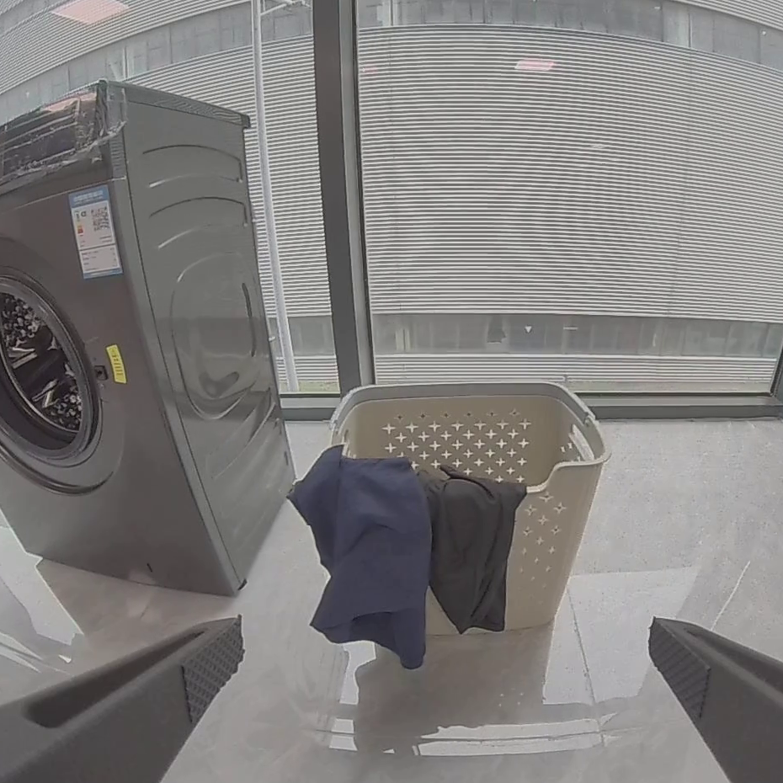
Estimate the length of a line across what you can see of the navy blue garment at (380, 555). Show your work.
Physical size ≈ 12.9 cm
Edges: (324, 566), (430, 547)
Apparent size = sqrt((430 - 324)^2 + (566 - 547)^2) = 108 px
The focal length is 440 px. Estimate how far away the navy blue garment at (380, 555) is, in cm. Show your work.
Distance from the camera = focal length * physical size / apparent size = 440 * 12.9 / 108 = 52.6 cm
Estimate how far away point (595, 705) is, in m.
0.552
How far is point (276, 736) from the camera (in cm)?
51.5
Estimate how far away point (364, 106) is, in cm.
102.7
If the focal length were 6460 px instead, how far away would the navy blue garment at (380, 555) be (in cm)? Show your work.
Distance from the camera = focal length * physical size / apparent size = 6460 * 12.9 / 108 = 771.6 cm
